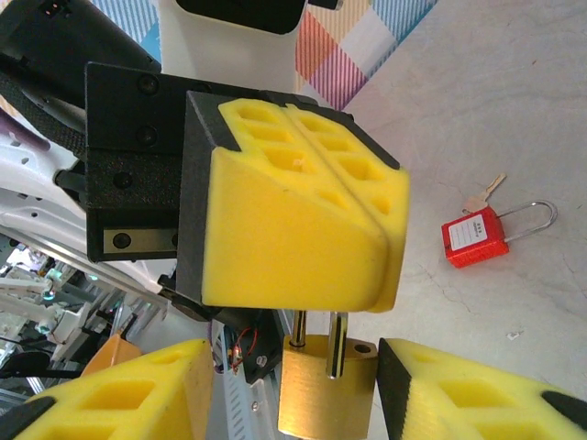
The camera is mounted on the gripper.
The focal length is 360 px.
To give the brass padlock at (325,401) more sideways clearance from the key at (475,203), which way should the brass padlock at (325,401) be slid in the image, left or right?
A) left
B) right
A
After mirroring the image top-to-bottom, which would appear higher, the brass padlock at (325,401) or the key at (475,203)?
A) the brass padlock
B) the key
A
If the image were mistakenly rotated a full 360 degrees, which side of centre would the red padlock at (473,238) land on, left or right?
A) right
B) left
A
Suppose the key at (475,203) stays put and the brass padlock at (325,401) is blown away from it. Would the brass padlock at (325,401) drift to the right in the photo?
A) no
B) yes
A
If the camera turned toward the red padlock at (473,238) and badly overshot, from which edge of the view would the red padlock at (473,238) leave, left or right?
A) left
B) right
A
